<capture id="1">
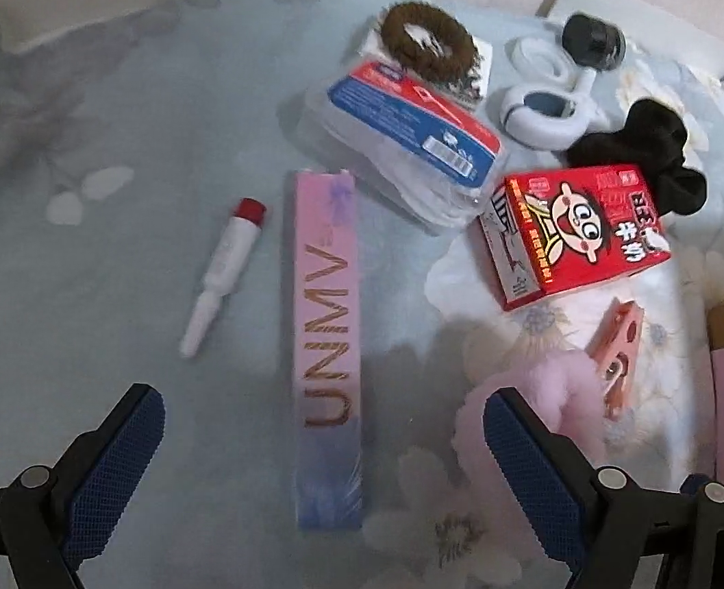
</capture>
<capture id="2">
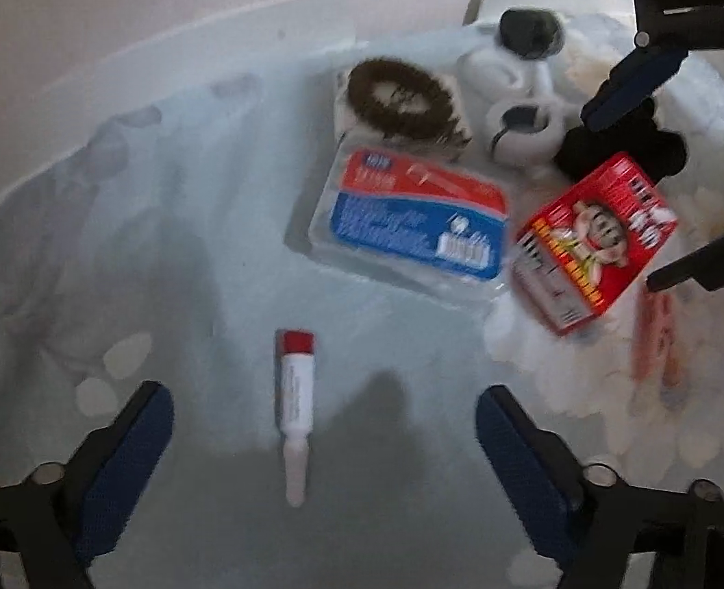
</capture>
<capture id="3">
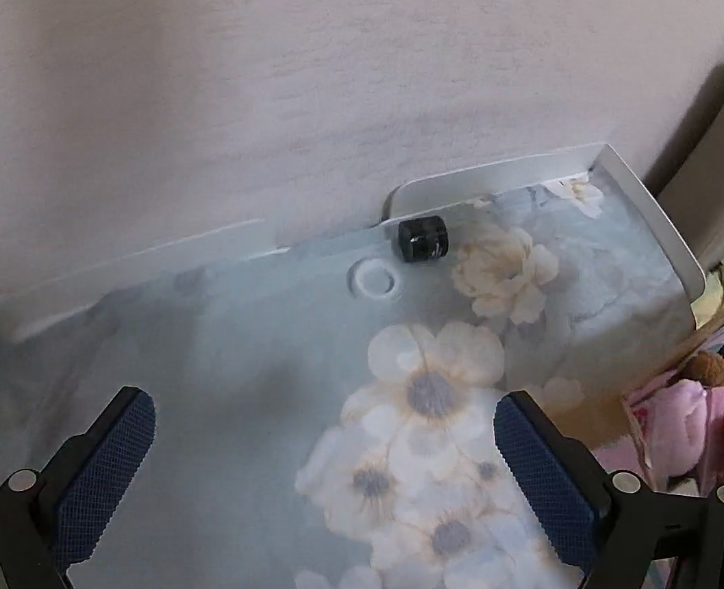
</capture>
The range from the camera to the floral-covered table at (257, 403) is 10 in.
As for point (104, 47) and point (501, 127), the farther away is point (501, 127).
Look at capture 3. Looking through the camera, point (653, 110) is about 14 in away.
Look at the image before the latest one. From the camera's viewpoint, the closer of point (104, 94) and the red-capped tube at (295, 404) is the red-capped tube at (295, 404).
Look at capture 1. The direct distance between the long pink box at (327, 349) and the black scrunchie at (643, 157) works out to 7 in.
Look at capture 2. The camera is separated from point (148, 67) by 6 in.
